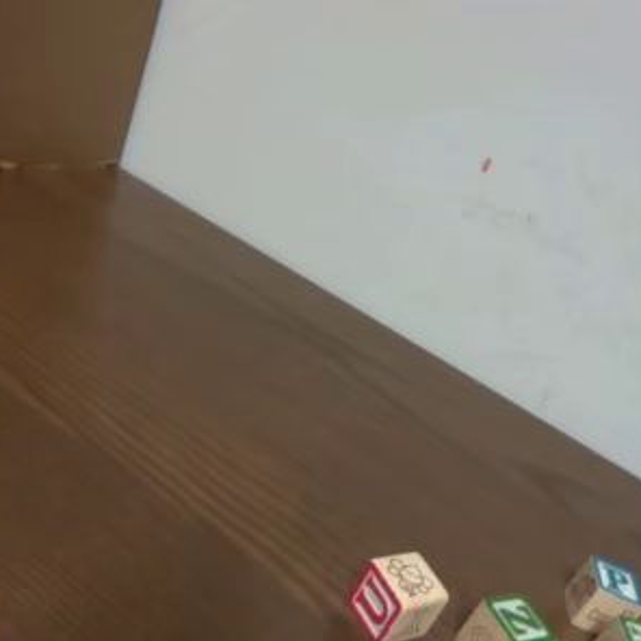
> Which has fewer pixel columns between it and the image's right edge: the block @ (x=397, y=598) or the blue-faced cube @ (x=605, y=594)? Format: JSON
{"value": "the blue-faced cube"}
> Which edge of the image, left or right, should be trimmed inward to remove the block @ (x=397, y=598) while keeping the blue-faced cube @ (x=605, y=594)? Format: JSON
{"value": "left"}
